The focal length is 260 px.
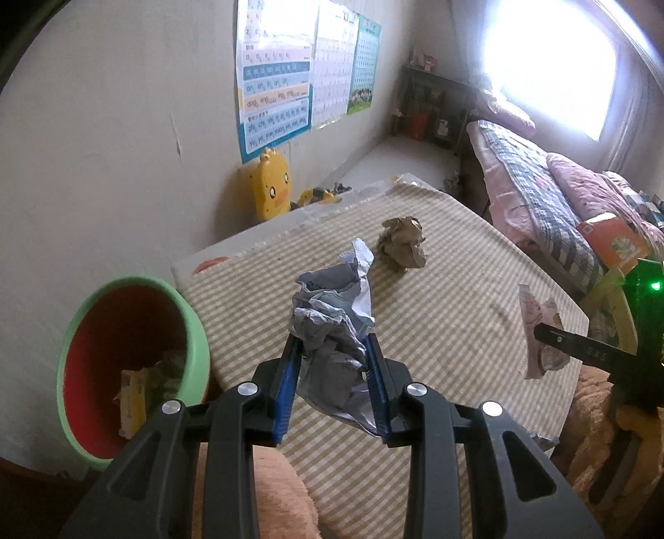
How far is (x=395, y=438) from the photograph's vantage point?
0.207 ft

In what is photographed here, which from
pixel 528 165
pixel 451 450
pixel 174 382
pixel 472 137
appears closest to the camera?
pixel 451 450

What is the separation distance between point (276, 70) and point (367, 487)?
2.912 feet

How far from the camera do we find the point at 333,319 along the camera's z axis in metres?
0.101

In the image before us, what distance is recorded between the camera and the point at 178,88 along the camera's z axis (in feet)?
1.062

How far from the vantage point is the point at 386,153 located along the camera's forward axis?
5.605ft

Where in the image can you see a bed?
(560, 199)

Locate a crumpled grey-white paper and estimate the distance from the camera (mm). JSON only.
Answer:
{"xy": [332, 319], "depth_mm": 101}

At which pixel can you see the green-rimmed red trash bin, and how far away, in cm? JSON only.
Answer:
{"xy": [125, 361], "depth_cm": 29.2}

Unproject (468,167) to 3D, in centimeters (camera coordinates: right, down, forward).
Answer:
(96.0, -79.2, 149.3)

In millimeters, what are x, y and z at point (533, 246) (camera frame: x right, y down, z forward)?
(441, -72, 430)

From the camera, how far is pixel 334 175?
1.265 meters

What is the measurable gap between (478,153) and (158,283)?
1.410 metres

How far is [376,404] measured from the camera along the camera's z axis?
7.9cm

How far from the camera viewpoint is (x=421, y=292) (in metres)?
0.321

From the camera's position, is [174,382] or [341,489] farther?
[174,382]

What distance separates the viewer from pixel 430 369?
0.828 feet

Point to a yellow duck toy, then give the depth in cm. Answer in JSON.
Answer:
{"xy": [272, 188], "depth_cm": 68.2}

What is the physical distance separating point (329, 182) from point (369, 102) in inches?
25.26

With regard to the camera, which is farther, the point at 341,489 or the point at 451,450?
the point at 341,489

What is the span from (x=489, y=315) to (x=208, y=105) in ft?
2.196
